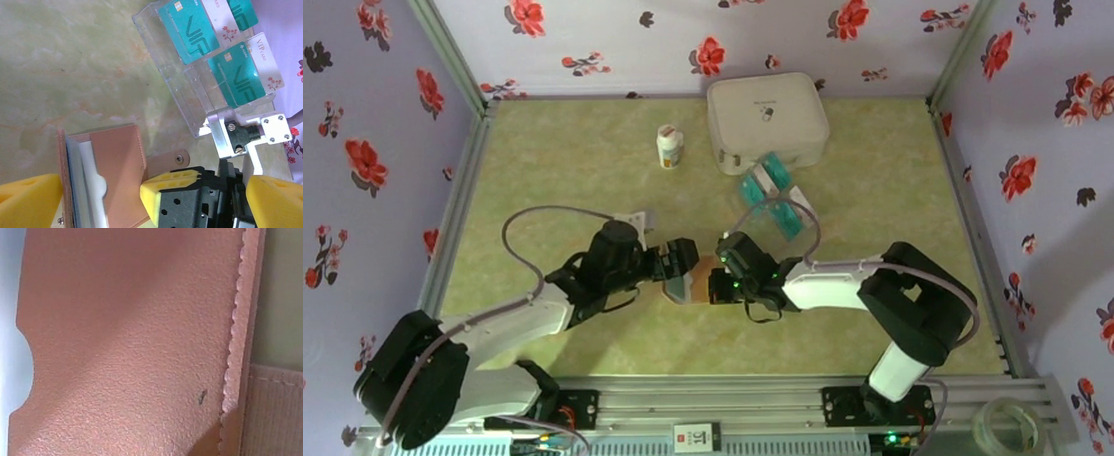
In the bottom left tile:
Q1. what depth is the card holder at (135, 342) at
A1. 9.4 centimeters

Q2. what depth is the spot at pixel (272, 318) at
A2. 8.7 centimeters

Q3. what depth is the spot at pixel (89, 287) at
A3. 9.8 centimeters

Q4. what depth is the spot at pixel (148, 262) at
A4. 9.1 centimeters

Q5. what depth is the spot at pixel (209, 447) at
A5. 8.9 centimeters

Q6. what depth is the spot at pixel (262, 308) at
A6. 8.7 centimeters

